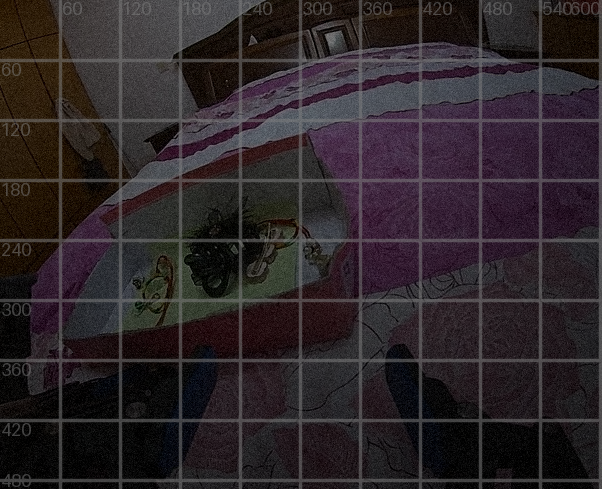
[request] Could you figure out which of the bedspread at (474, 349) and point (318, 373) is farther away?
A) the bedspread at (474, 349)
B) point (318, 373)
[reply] B
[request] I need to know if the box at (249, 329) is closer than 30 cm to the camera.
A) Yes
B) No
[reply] A
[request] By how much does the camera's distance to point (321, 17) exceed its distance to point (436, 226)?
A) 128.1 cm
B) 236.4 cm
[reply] A
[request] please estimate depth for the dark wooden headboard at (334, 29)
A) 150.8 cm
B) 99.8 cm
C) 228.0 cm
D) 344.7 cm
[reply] A
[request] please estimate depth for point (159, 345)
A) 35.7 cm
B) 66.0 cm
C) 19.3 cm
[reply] C
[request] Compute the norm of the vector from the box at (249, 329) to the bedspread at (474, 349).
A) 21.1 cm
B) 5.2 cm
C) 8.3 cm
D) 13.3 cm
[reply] D
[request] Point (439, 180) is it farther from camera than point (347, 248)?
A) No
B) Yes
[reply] B
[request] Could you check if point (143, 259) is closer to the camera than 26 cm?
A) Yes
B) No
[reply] B
